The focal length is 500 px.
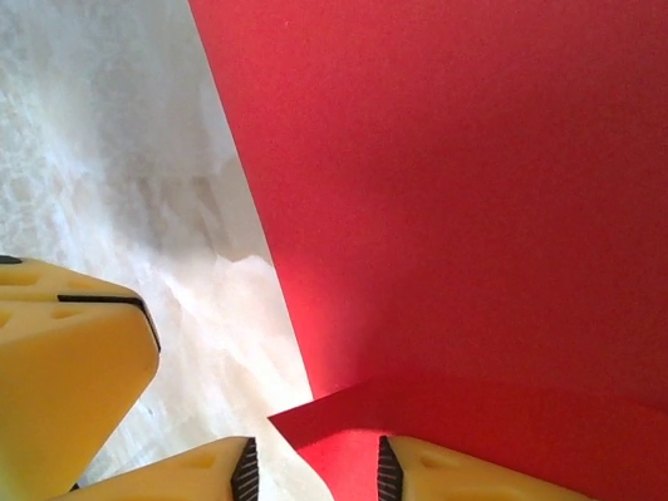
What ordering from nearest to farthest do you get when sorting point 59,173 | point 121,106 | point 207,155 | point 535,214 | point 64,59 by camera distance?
1. point 535,214
2. point 207,155
3. point 121,106
4. point 64,59
5. point 59,173

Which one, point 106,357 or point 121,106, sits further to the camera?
point 121,106

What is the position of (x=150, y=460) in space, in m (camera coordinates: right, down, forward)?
(-0.085, 0.097, 0.221)

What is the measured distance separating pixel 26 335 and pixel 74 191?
0.474 feet

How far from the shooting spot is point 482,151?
0.222ft

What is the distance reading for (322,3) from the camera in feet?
0.27

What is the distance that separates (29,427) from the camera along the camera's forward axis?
0.246 feet

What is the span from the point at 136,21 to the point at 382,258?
9.7 cm

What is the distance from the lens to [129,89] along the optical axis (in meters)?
0.14

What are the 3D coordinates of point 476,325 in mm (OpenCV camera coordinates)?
(21, 11, 74)

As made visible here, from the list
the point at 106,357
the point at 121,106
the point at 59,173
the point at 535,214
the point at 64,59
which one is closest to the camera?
the point at 535,214

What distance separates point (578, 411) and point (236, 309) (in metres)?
0.09

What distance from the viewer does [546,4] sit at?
0.190 feet

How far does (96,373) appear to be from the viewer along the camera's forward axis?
0.09 m

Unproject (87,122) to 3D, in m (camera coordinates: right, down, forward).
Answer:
(-0.088, -0.045, 0.174)

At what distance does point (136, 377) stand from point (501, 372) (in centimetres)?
6.7

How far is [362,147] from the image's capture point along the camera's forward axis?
0.08 metres

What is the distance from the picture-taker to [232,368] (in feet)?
0.45

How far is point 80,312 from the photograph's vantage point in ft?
0.29

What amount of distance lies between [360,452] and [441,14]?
7.9cm

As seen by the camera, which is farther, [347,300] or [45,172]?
[45,172]

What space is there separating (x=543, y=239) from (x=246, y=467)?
0.193ft

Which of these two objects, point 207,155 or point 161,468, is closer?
point 161,468
